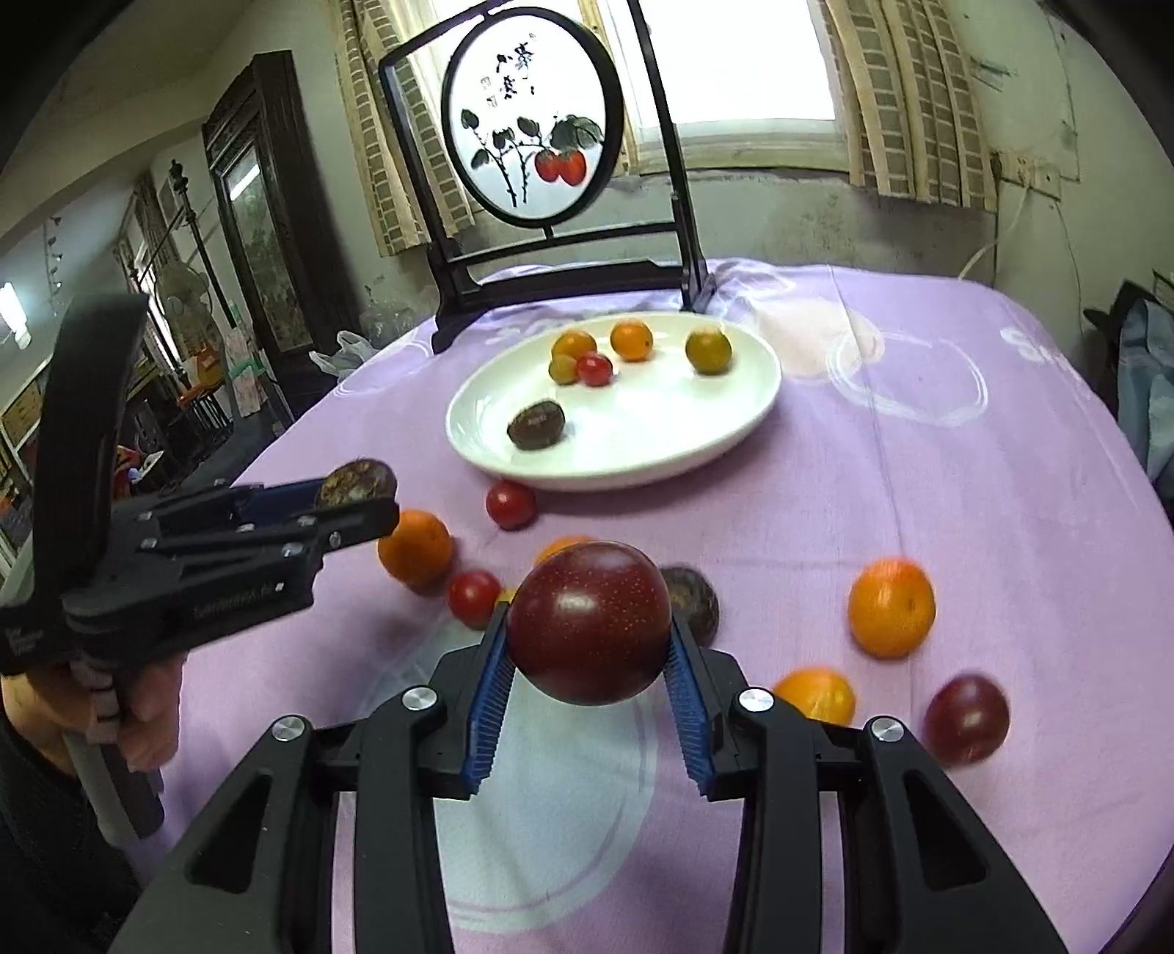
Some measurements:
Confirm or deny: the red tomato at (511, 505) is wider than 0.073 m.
no
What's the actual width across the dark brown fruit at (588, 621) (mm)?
Approximately 40 mm.
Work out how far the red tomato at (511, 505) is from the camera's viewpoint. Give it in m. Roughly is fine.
Roughly 0.27 m.
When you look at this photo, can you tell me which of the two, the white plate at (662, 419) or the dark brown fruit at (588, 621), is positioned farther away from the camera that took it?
I'd go with the white plate.
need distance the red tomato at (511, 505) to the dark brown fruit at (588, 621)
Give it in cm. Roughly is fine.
Around 18 cm.
